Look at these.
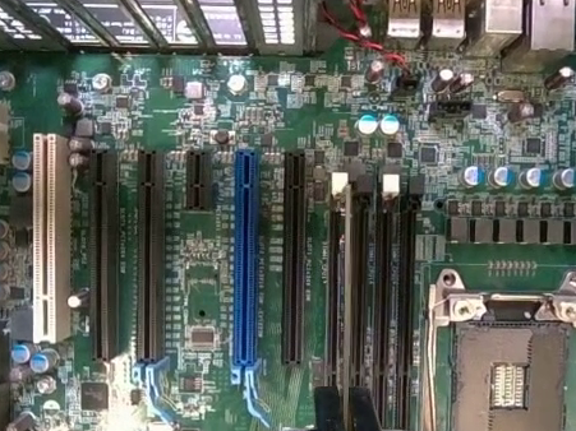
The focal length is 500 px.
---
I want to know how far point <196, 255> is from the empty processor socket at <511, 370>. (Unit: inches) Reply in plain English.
About 5.8 inches apart.

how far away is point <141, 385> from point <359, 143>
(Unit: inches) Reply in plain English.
5.6 inches

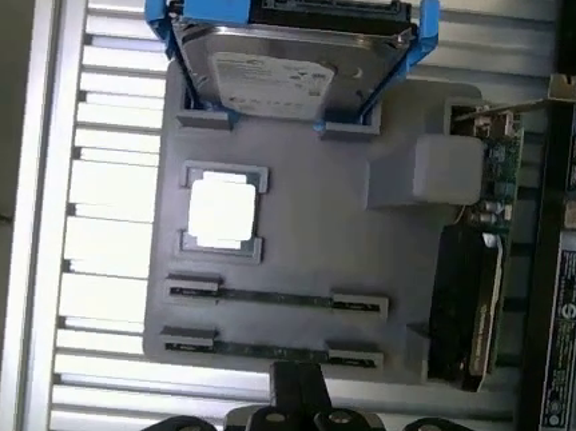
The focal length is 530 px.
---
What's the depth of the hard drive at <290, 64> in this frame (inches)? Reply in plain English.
Roughly 9.7 inches.

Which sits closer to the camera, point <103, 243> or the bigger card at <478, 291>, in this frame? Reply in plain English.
The bigger card at <478, 291> sits closer.

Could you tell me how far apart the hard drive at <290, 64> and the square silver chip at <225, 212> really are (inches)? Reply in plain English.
It comes to 5.0 inches.

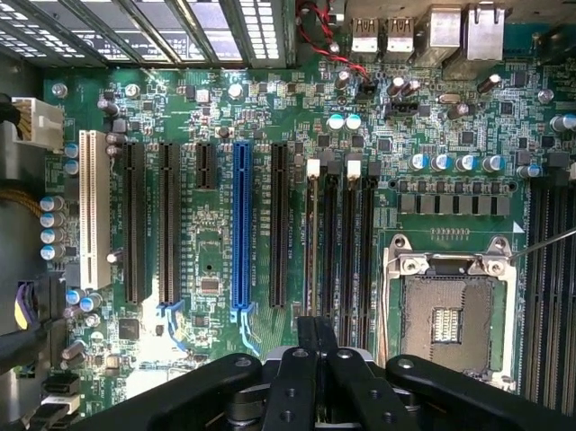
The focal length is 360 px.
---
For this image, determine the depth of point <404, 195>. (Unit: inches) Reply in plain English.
Depth: 7.6 inches.

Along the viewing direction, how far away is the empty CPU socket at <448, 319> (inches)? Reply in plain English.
Looks like 7.8 inches.

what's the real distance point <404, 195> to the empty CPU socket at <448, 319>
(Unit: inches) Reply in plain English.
Around 2.9 inches.

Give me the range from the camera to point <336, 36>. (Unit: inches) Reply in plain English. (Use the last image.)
7.3 inches, roughly.

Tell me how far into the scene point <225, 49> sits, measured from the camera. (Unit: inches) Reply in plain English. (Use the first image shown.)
8.7 inches.

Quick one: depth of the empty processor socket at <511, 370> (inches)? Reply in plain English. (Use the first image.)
8.4 inches from the camera.

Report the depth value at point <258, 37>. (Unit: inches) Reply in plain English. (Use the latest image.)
Roughly 6.2 inches.

